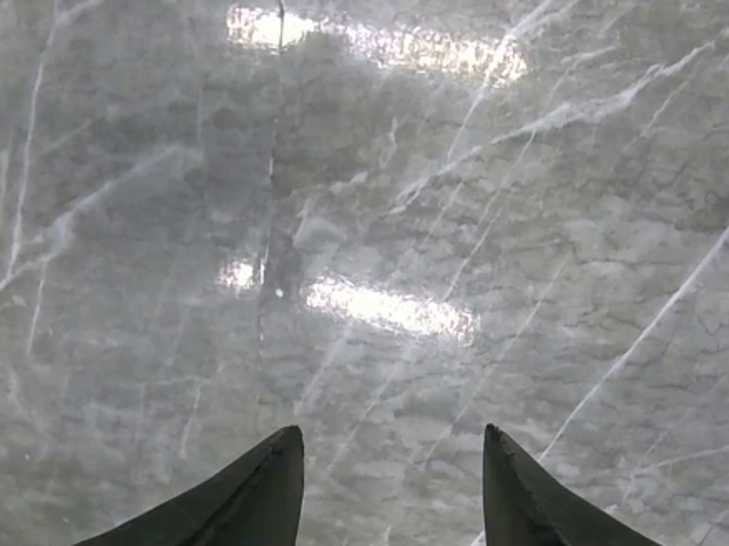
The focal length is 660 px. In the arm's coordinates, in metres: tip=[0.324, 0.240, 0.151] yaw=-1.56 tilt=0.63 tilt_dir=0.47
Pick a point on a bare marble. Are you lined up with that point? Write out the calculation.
Bare marble: at (596, 211)
Spot straight below the gripper: (505, 309)
Gap right in the image: about 0.033 m
Gap up in the image: about 0.041 m
Image right, in the arm's axes = (cos(yaw), sin(yaw)) = (cos(-1.56), sin(-1.56)) = (0.011, -1.000)
Image up, in the arm's axes = (-sin(yaw), cos(yaw)) = (1.000, 0.011)
Move = gap right * image right + gap up * image up = 0.033 * (0.011, -1.000) + 0.041 * (1.000, 0.011) = (0.041, -0.033) m
Target = tip + move = (0.324, 0.240) + (0.041, -0.033) = (0.365, 0.207) m
Length of the move = sqrt(0.041^2 + (-0.033)^2) = 0.053 m
Lined up (within 0.02 m)? 0.053 >= 0.02, so no
